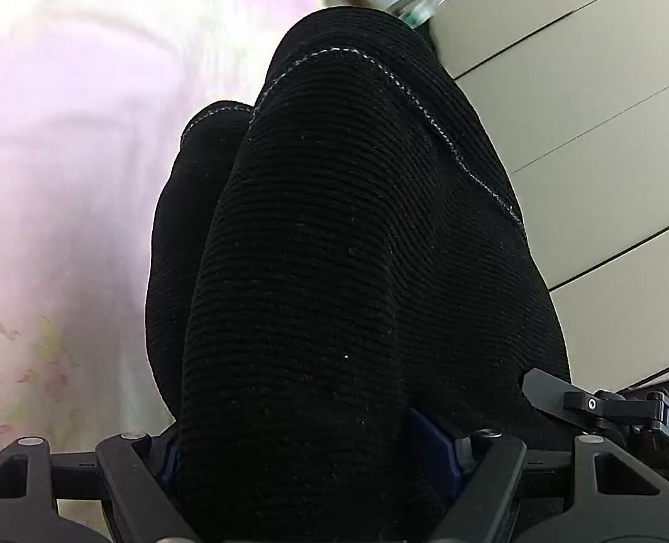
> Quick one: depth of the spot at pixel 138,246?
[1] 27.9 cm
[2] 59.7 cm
[1] 27.9 cm
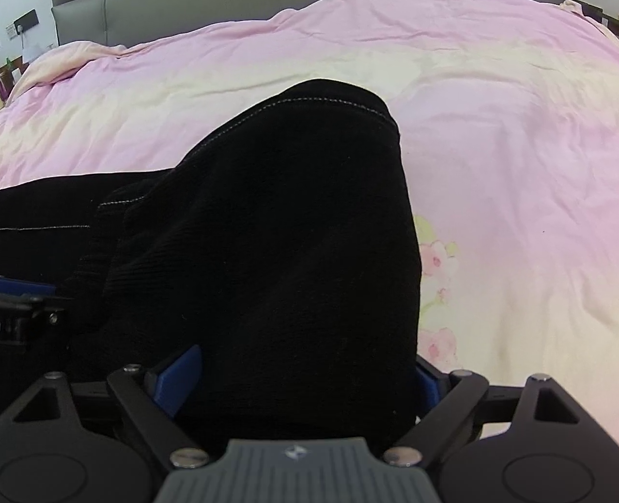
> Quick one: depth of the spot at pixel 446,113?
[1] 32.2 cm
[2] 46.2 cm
[1] 32.2 cm
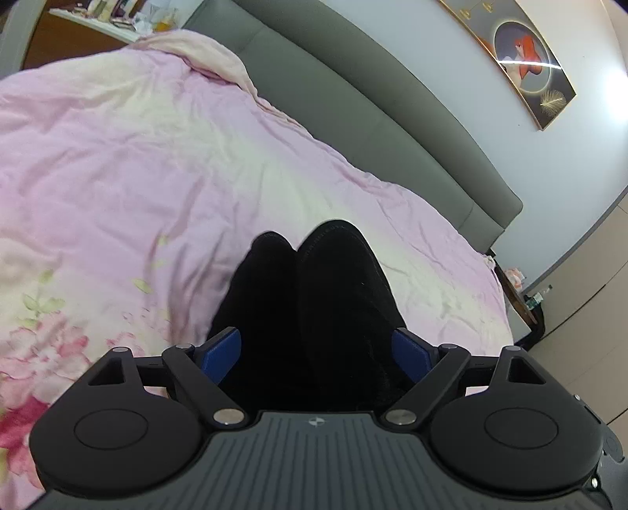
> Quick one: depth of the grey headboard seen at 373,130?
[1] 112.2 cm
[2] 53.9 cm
[1] 112.2 cm
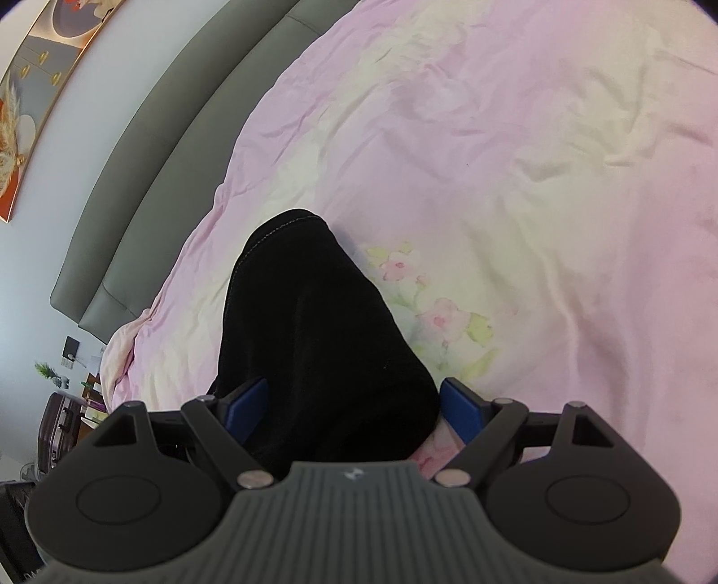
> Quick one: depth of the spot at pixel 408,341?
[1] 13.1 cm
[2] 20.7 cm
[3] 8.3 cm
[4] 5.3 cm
[2] 20.7 cm
